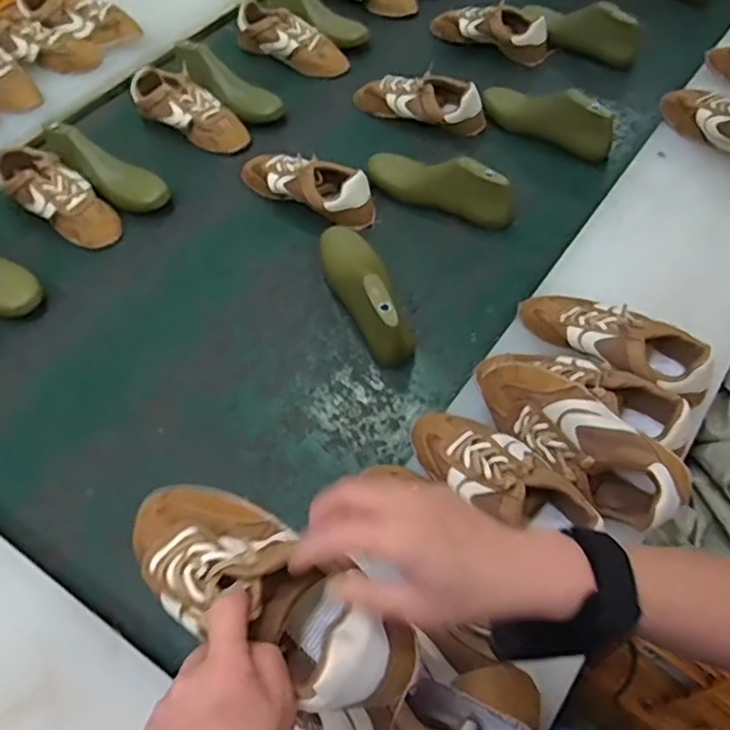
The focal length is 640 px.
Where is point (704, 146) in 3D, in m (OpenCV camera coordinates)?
(0.491, -0.317, 0.916)

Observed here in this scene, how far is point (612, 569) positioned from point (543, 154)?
82.9 cm

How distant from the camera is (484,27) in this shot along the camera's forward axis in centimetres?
115.7

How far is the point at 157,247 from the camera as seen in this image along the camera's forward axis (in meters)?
0.959

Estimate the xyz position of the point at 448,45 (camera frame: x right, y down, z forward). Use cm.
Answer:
(15.8, -59.8, 123.1)

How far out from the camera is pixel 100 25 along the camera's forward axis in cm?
118.4

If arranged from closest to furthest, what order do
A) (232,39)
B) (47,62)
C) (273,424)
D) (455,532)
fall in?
(455,532)
(273,424)
(47,62)
(232,39)

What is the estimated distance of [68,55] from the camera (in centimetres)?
114.6

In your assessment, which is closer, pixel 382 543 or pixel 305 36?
pixel 382 543

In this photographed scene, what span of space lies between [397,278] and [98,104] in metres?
0.662

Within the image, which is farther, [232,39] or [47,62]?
[232,39]

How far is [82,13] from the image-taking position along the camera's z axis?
1183 millimetres

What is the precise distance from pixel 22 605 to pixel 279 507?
25.7cm

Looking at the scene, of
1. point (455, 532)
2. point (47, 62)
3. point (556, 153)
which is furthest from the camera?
point (47, 62)

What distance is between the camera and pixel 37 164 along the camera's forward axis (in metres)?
0.988

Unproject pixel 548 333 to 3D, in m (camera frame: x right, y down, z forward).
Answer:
(0.208, -0.036, 0.719)

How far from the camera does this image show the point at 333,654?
1.133ft

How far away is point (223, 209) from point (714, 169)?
710mm

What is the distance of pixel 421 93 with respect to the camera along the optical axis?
103.9cm

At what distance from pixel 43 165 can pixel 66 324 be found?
0.861ft

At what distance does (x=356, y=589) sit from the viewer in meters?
0.351

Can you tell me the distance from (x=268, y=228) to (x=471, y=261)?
11.68 inches

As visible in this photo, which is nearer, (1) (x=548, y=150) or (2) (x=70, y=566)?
(2) (x=70, y=566)
